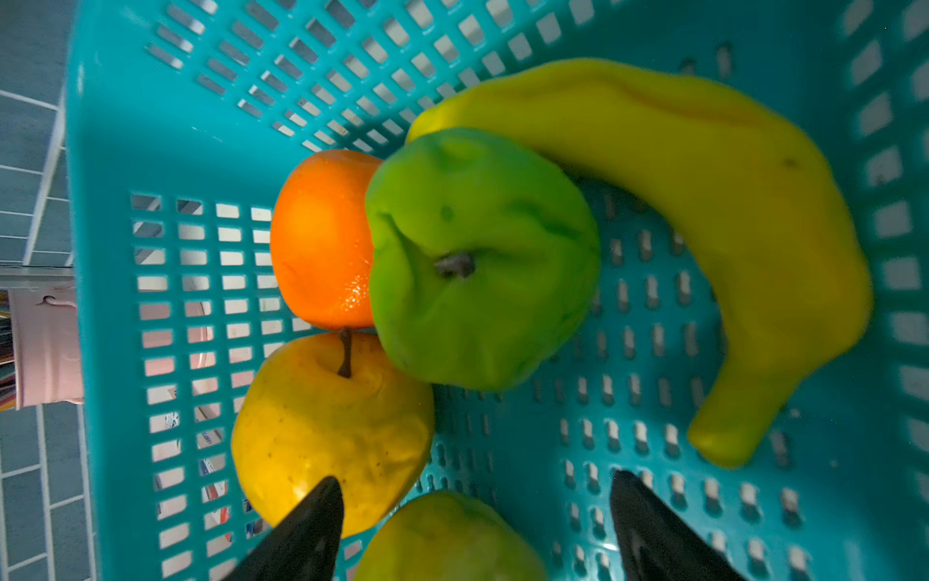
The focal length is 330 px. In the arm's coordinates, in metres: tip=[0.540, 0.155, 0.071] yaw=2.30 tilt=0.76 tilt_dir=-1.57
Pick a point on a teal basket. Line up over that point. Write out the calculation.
Teal basket: pixel (211, 91)
Where the gripper would land: (538, 436)
Offset right in the image ≈ -0.101 m
Offset up in the image ≈ 0.128 m
Image right, in the arm's axes = (cos(yaw), sin(yaw)) = (cos(2.30), sin(2.30)) = (-0.666, 0.746)
Image up, in the arm's axes = (-sin(yaw), cos(yaw)) = (-0.746, -0.666)
Move = offset right × image right + offset up × image up = -0.101 × (-0.666, 0.746) + 0.128 × (-0.746, -0.666) = (-0.028, -0.161) m
Target = tip + move = (0.540, 0.155) + (-0.028, -0.161) = (0.512, -0.006) m
Length of the move = √((-0.028)² + (-0.161)²) = 0.163 m
Lined up already (within 0.02 m)? 0.163 ≥ 0.02, so no
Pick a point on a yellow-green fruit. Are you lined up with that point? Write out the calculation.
Yellow-green fruit: pixel (321, 424)
Where the gripper would land: (538, 436)
Offset right in the image ≈ -0.045 m
Offset up in the image ≈ 0.014 m
Image right, in the arm's axes = (cos(yaw), sin(yaw)) = (cos(2.30), sin(2.30)) = (-0.666, 0.746)
Image up, in the arm's axes = (-sin(yaw), cos(yaw)) = (-0.746, -0.666)
Move = offset right × image right + offset up × image up = -0.045 × (-0.666, 0.746) + 0.014 × (-0.746, -0.666) = (0.020, -0.043) m
Target = tip + move = (0.540, 0.155) + (0.020, -0.043) = (0.560, 0.112) m
Length of the move = √(0.020² + (-0.043)²) = 0.047 m
Lined up (within 0.02 m)? 0.047 ≥ 0.02, so no
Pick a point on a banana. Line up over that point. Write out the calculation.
Banana: pixel (675, 138)
Where the gripper would land: (538, 436)
Offset right in the image ≈ 0.050 m
Offset up in the image ≈ 0.087 m
Image right, in the arm's axes = (cos(yaw), sin(yaw)) = (cos(2.30), sin(2.30)) = (-0.666, 0.746)
Image up, in the arm's axes = (-sin(yaw), cos(yaw)) = (-0.746, -0.666)
Move = offset right × image right + offset up × image up = 0.050 × (-0.666, 0.746) + 0.087 × (-0.746, -0.666) = (-0.098, -0.021) m
Target = tip + move = (0.540, 0.155) + (-0.098, -0.021) = (0.442, 0.134) m
Length of the move = √((-0.098)² + (-0.021)²) = 0.100 m
Lined up already (within 0.02 m)? 0.100 ≥ 0.02, so no
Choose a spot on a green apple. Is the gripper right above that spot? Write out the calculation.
Green apple: pixel (485, 269)
Where the gripper would land: (538, 436)
Offset right in the image ≈ 0.015 m, after correcting for the viewing angle (in raw pixels, the point is left of the landing spot)
Offset up in the image ≈ 0.058 m
Image right, in the arm's axes = (cos(yaw), sin(yaw)) = (cos(2.30), sin(2.30)) = (-0.666, 0.746)
Image up, in the arm's axes = (-sin(yaw), cos(yaw)) = (-0.746, -0.666)
Move = offset right × image right + offset up × image up = 0.015 × (-0.666, 0.746) + 0.058 × (-0.746, -0.666) = (-0.053, -0.027) m
Target = tip + move = (0.540, 0.155) + (-0.053, -0.027) = (0.487, 0.128) m
Length of the move = √((-0.053)² + (-0.027)²) = 0.059 m
Lined up (within 0.02 m)? 0.059 ≥ 0.02, so no
